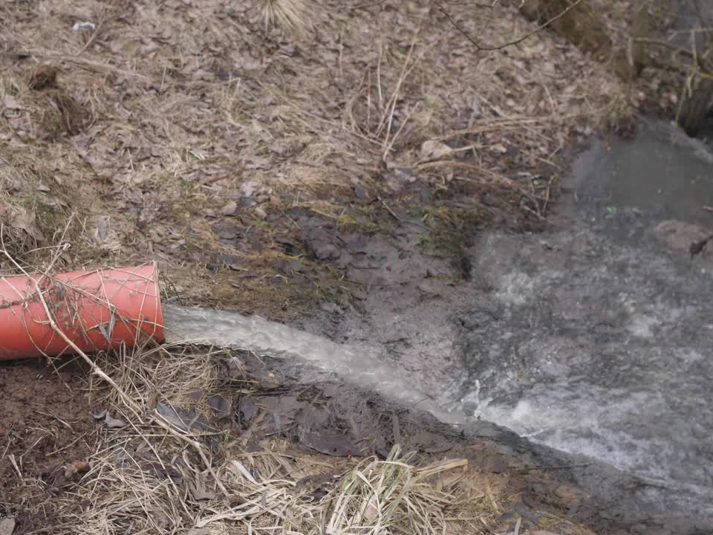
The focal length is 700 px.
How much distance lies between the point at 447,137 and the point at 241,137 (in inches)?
63.0

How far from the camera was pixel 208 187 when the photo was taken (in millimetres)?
4531

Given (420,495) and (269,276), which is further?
(269,276)

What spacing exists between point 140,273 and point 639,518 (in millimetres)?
2648

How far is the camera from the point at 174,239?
4.14 m

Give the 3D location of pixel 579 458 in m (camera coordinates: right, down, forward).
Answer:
(1.17, 1.00, 3.61)

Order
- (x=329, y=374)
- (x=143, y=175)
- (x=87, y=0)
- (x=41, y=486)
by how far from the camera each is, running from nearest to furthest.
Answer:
(x=41, y=486)
(x=329, y=374)
(x=143, y=175)
(x=87, y=0)

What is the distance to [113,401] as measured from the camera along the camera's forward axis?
323 cm

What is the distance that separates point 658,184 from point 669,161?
0.35 m

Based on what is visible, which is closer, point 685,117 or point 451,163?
point 451,163

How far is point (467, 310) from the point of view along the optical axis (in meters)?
4.35

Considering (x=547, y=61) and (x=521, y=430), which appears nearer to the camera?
(x=521, y=430)

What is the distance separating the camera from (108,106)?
479 cm

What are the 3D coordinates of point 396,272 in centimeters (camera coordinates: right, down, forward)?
(26, 3, 441)

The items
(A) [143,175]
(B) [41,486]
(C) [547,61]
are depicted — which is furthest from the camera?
(C) [547,61]

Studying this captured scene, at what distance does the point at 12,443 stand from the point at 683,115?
19.2ft

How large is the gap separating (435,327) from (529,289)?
2.74 ft

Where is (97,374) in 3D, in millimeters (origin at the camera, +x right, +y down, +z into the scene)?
(-1178, 487, 3266)

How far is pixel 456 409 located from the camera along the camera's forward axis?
3.78 metres

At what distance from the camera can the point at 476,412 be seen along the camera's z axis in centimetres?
381

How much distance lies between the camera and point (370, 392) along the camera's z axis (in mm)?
3629

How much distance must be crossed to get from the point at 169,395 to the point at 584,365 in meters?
2.43

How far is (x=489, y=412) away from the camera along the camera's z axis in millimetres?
3825
